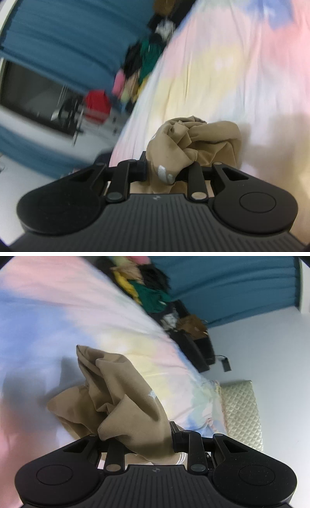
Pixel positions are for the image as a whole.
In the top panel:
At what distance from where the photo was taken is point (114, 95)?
56.94 inches

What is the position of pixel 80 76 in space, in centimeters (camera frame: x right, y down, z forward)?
(-81.3, -45.5, 131.5)

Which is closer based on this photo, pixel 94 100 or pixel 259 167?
pixel 259 167

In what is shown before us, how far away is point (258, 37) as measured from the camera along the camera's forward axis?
254mm

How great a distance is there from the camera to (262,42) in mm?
246

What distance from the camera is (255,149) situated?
0.219 m

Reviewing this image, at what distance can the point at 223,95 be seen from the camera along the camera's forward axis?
1.087 feet

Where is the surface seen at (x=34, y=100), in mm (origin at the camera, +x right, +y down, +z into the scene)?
(-1633, -262, 1374)

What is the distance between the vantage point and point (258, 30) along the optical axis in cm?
25.3

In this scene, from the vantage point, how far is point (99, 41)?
1.270m

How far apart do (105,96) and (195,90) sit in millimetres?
1016

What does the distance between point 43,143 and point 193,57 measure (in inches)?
81.87

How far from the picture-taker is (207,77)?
392 mm

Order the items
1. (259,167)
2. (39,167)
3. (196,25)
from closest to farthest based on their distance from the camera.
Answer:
(259,167) → (196,25) → (39,167)

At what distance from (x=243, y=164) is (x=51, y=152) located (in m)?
2.125

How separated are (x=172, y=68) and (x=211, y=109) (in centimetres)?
26.2

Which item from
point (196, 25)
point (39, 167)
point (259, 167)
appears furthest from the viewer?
point (39, 167)

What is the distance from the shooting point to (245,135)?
9.67 inches

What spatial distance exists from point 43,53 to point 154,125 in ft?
4.984

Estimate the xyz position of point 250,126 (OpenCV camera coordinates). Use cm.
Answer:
(18.6, 1.3, 24.2)

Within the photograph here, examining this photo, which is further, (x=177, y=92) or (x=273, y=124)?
(x=177, y=92)

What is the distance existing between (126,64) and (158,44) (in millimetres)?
385
